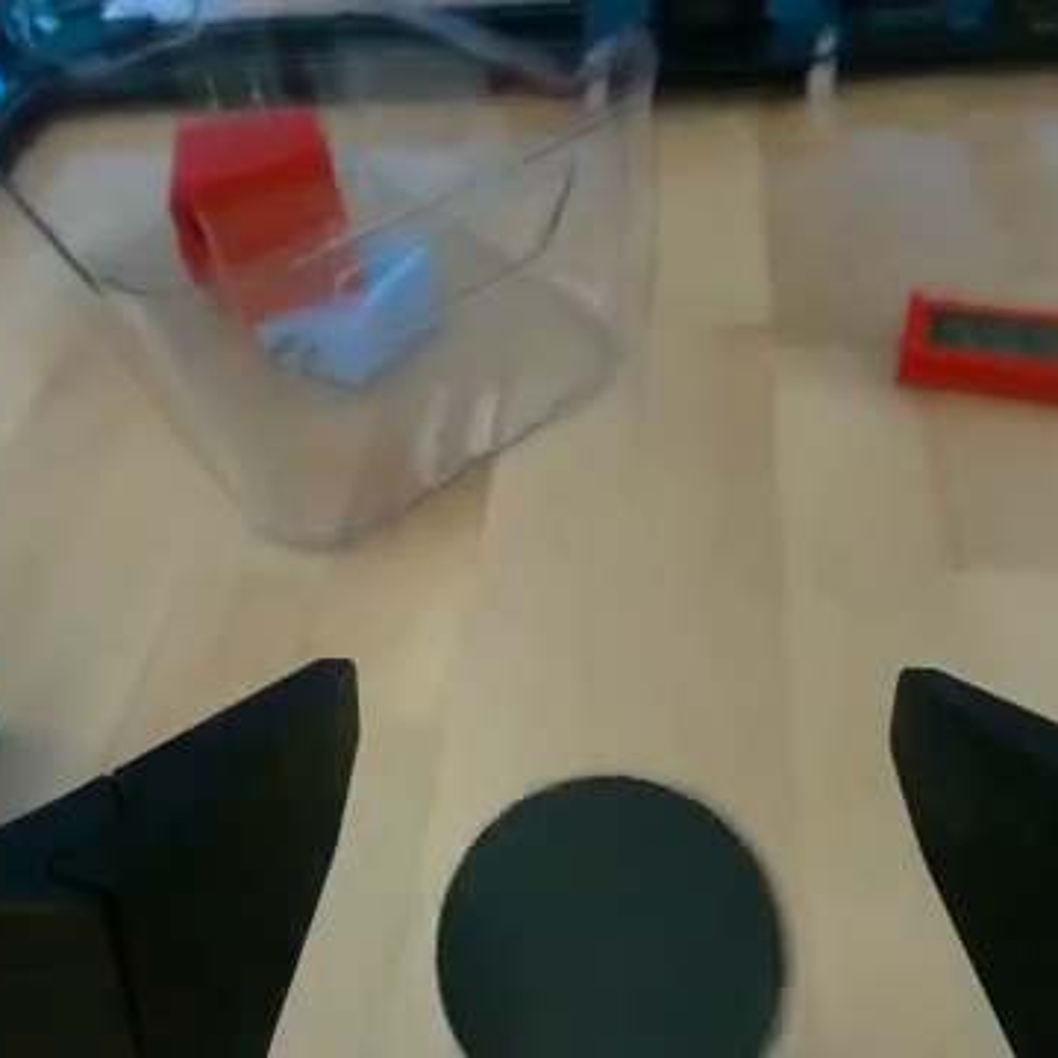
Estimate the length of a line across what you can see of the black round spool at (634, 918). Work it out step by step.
True size ≈ 4.5 cm
Opposite edges: (442, 918), (777, 918)
Apparent size = 777 − 442 = 335 px
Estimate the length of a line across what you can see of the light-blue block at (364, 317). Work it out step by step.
True size ≈ 6.4 cm
Opposite edges: (303, 365), (433, 265)
Apparent size = √((433 − 303)² + (365 − 265)²) = 164 px
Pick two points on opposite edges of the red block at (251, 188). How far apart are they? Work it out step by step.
True size ≈ 6.7 cm
Opposite edges: (234, 112), (281, 312)
Apparent size = √((281 − 234)² + (312 − 112)²) = 205 px
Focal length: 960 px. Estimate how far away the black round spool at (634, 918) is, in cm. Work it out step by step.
Distance = focal length × true size ÷ apparent size = 960 × 4.5 ÷ 335 = 12.9 cm
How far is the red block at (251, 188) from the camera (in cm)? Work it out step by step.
Distance = focal length × true size ÷ apparent size = 960 × 6.7 ÷ 205 = 31.4 cm
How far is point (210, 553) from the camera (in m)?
0.309
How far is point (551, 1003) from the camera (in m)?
0.121
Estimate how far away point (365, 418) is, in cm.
34.3
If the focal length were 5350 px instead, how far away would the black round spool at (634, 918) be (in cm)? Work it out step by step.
Distance = focal length × true size ÷ apparent size = 5350 × 4.5 ÷ 335 = 71.9 cm
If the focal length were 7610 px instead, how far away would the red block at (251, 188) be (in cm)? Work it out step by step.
Distance = focal length × true size ÷ apparent size = 7610 × 6.7 ÷ 205 = 248.7 cm
